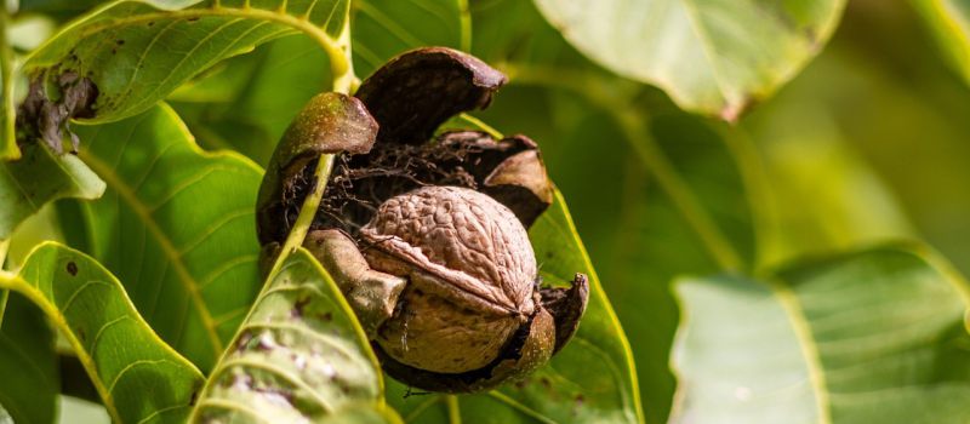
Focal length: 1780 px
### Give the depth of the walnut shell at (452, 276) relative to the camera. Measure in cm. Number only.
32.1

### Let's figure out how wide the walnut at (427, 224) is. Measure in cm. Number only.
6.0

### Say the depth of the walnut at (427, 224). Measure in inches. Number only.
13.0

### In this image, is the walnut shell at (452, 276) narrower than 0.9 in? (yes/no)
No

